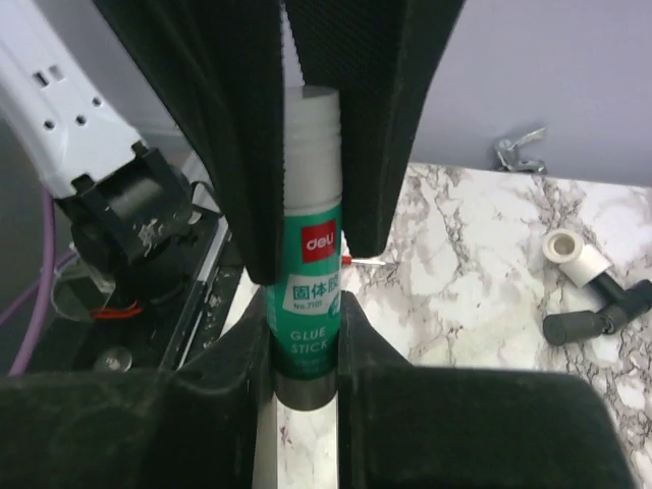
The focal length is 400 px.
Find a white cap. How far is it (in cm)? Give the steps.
Position in the image: (313, 162)
Opposite edges: (313, 87), (313, 207)
Size in pixels = 207 - 87 = 120 px
Actual size ~ 2.1 cm
Distance = focal length * actual size / size in pixels = 400 * 2.1 / 120 = 7.0 cm
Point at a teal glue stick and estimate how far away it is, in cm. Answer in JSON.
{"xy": [304, 300], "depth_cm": 8.7}
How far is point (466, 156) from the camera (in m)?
0.575
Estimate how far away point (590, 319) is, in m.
0.350
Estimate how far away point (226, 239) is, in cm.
45.5
